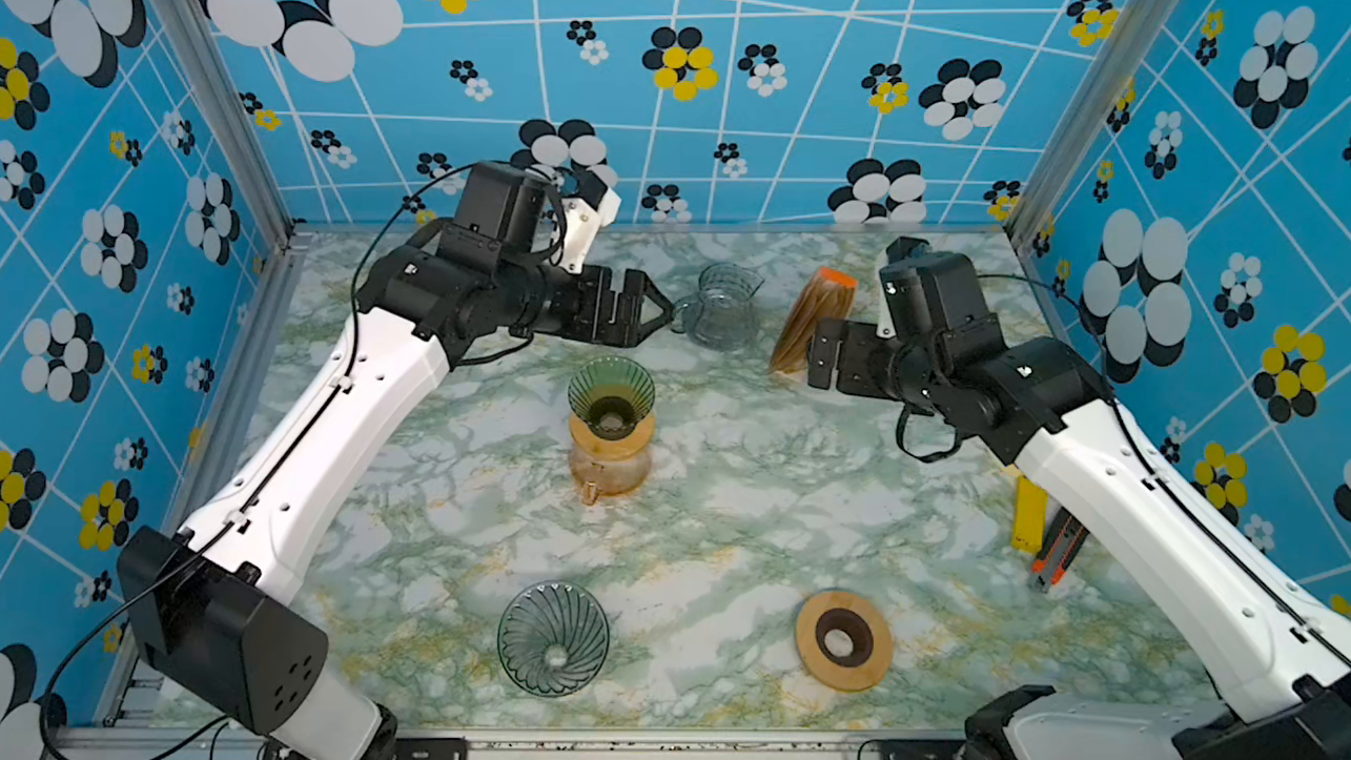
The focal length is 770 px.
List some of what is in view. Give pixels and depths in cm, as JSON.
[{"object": "amber glass carafe", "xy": [599, 465], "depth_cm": 88.7}, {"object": "right wooden dripper ring", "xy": [842, 643], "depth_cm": 83.5}, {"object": "grey glass dripper", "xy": [553, 638], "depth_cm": 82.2}, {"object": "grey glass carafe", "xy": [722, 314], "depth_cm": 103.3}]
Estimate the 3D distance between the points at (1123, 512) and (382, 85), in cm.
96.5
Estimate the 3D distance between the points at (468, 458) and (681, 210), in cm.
53.2
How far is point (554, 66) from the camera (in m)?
1.061
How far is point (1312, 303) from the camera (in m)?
0.738
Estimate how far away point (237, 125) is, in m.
1.086
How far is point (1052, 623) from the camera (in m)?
0.848
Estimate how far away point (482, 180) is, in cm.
56.7
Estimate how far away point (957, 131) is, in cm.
112.5
